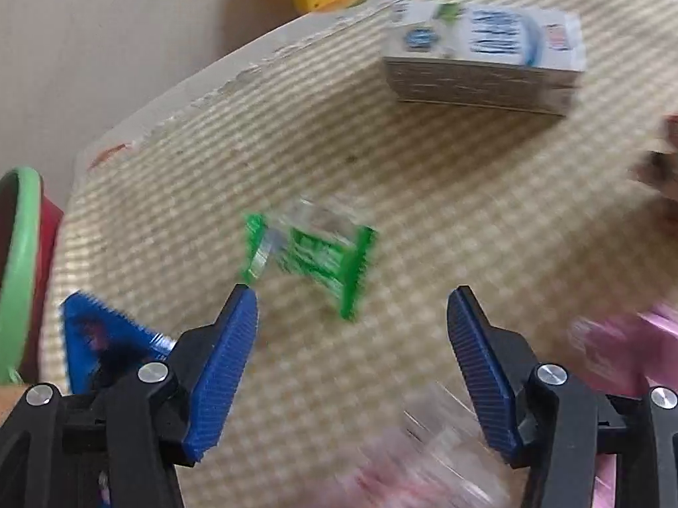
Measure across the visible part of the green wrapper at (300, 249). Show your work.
Actual span ≈ 6.1 cm
Edge pixels: (245, 228), (365, 274)
Apparent span = √((365 - 245)² + (274 - 228)²) = 129 px
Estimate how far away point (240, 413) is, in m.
0.177
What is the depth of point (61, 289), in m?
0.225
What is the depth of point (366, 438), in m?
0.159
